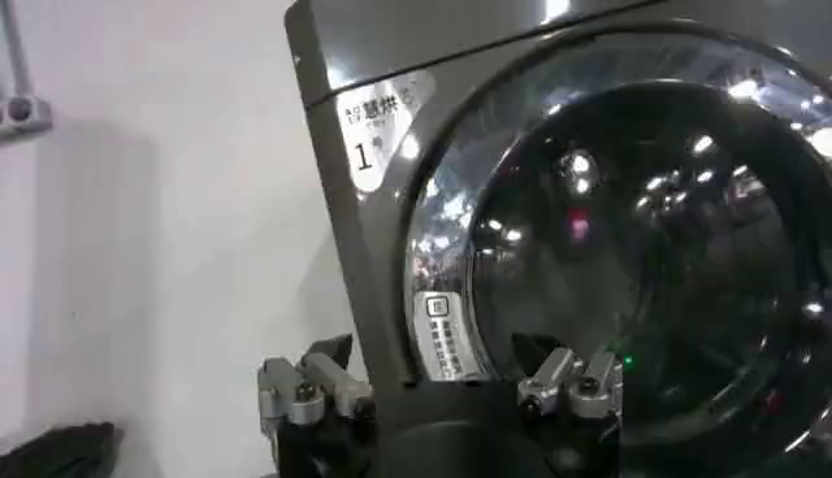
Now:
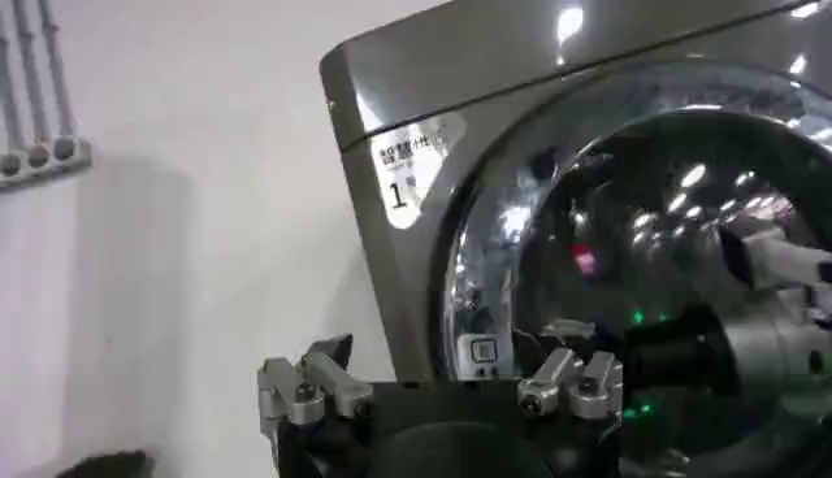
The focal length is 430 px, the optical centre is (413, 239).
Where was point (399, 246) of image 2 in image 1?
[364, 209]
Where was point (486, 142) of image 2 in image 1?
[456, 102]
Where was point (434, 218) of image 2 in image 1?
[400, 182]
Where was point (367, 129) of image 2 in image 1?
[332, 86]
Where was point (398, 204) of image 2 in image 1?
[363, 165]
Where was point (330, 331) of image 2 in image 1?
[304, 305]
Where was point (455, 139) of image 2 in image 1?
[423, 100]
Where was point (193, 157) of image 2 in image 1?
[160, 123]
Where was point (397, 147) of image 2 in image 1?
[363, 106]
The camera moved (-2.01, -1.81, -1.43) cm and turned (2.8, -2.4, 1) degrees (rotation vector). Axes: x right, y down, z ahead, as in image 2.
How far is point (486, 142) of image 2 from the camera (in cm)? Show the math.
Same point in image 1: (456, 102)
Lens distortion: small
Corrected for the turn = (456, 102) rotated by (-2.8, 2.4, -1) degrees = (471, 123)
Shift in y = 123 - 142 = -19 px
Pixels from centre = 123 - 239 = -116 px
Depth = (focal length * move down - pixels from centre * move ahead) / shift = (430 * (-1.81) - (-116) * (-1.43)) / (-19) = (-778.3 - 165.88) / (-19) = -944.18 / (-19) = 49.7 cm
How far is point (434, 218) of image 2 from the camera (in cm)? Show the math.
Same point in image 1: (400, 182)
Lens distortion: small
Corrected for the turn = (400, 182) rotated by (-2.8, 2.4, -1) degrees = (417, 203)
Shift in x = 417 - 434 = -17 px
Pixels from centre = 417 - 413 = 4 px
Depth = (focal length * move right - pixels from centre * move ahead) / shift = (430 * (-2.01) - 4 * (-1.43)) / (-17) = (-864.3 - (-5.72)) / (-17) = -858.58 / (-17) = 50.5 cm
